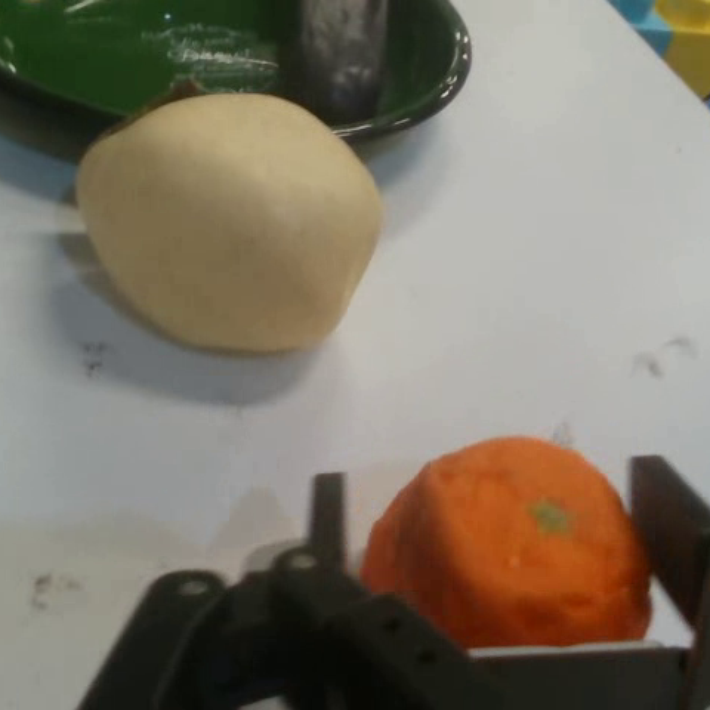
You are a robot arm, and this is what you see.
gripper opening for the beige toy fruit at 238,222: 3.3 inches
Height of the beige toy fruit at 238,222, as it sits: 2.5 inches
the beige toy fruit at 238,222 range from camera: 9.1 inches
